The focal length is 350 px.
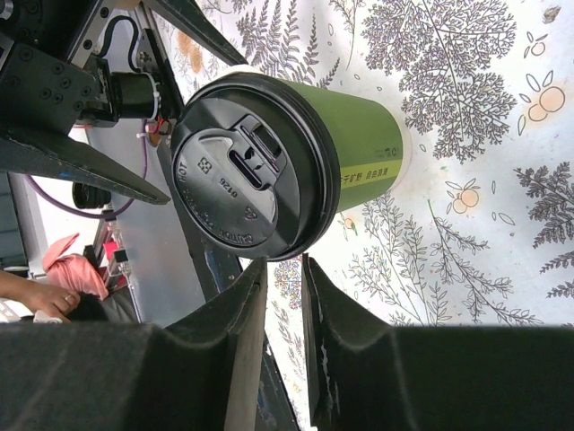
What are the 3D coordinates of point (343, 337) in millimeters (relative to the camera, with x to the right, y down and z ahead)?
(11, 23, 68)

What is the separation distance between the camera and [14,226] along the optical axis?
199.0 cm

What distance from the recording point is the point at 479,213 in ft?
0.64

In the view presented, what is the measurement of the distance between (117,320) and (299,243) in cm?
102.7

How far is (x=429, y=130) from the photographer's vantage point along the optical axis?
210 millimetres

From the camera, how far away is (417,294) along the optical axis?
235 mm

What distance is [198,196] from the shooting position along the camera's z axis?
0.17m

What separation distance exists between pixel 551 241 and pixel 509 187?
3.3 cm

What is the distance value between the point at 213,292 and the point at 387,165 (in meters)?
0.35

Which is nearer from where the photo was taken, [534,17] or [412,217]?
[534,17]

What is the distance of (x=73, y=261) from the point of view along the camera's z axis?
102.6 centimetres

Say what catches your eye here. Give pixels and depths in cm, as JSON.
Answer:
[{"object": "cup", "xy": [296, 157], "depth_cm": 13.6}]

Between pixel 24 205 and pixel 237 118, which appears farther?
pixel 24 205

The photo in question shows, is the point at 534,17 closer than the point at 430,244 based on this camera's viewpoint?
Yes

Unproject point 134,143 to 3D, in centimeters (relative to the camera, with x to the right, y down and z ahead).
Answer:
(-28.5, -14.2, 65.2)

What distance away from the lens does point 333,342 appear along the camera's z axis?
6.6cm

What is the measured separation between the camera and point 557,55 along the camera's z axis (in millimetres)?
158

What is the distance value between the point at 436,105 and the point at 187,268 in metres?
0.44
